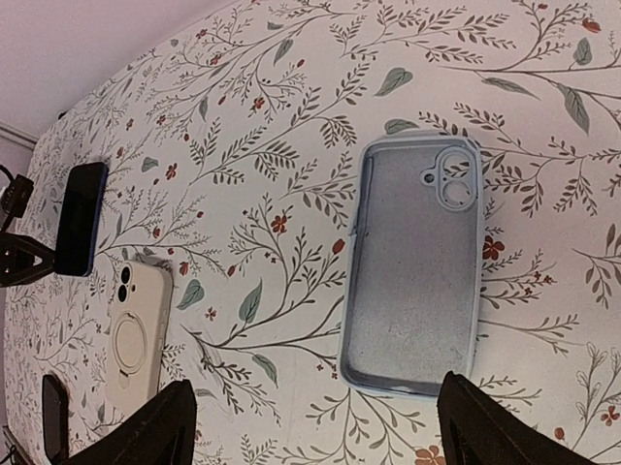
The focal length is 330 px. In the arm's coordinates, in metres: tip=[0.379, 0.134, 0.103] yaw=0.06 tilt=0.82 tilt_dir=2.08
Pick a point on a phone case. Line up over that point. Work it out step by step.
Phone case: at (408, 333)
Going straight down, the gripper lands at: (385, 363)
Offset right in the picture ≈ 0.015 m
Offset up in the picture ≈ 0.016 m
Picture right, in the arm's axes = (cos(yaw), sin(yaw)) = (cos(0.06), sin(0.06)) = (0.998, 0.060)
Picture up, in the arm's axes = (-sin(yaw), cos(yaw)) = (-0.060, 0.998)
Move = offset right × picture right + offset up × picture up = 0.015 × (0.998, 0.060) + 0.016 × (-0.060, 0.998) = (0.014, 0.017) m
Target = tip + move = (0.379, 0.134) + (0.014, 0.017) = (0.393, 0.151) m
Distance to move = √(0.014² + 0.017²) = 0.022 m
Lined up already (within 0.02 m)? 0.022 ≥ 0.02, so no
